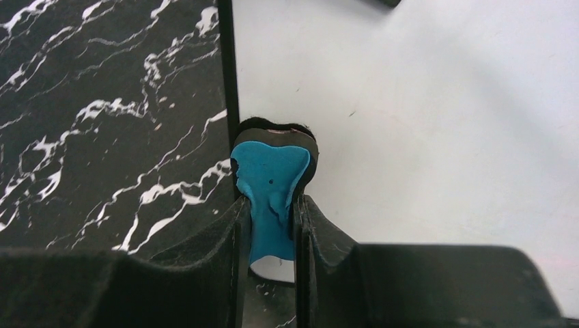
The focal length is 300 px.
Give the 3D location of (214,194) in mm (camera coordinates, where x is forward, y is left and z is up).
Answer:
(248, 63, -23)

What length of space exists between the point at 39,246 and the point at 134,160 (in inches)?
3.80

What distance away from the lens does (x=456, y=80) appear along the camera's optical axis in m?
0.11

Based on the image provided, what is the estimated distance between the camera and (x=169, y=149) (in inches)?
10.30

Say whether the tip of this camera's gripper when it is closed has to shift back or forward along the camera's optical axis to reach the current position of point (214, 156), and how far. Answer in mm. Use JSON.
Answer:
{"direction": "forward", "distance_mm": 110}

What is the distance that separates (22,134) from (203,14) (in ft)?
0.68

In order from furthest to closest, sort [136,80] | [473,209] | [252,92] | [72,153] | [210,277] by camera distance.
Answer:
[136,80]
[72,153]
[473,209]
[252,92]
[210,277]

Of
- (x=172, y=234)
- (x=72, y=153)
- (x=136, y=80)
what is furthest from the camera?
(x=136, y=80)

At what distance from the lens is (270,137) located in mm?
120

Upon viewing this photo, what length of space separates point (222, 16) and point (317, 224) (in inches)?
3.23

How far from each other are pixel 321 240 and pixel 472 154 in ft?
0.27

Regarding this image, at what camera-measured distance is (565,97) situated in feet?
0.36

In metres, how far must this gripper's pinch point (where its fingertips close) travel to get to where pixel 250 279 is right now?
0.10

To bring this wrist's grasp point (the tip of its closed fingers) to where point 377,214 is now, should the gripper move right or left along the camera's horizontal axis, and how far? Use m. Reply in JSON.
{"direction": "right", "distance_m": 0.053}

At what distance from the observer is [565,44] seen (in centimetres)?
10.0

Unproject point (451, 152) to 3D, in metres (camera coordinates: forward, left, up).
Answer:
(0.126, -0.069, 0.006)

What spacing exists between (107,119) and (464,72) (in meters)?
0.28

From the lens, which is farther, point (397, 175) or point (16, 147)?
point (16, 147)

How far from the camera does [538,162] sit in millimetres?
125

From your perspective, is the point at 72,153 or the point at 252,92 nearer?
the point at 252,92

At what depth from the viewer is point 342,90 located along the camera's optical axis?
0.12m

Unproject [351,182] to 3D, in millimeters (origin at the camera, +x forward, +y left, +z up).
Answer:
(142, -29, -8)

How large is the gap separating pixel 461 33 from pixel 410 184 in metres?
0.07

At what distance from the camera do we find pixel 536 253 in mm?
164

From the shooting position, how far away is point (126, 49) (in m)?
0.30

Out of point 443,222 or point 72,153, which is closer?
point 443,222

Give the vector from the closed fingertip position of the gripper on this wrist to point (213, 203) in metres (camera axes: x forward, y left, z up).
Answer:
(0.096, 0.055, -0.013)
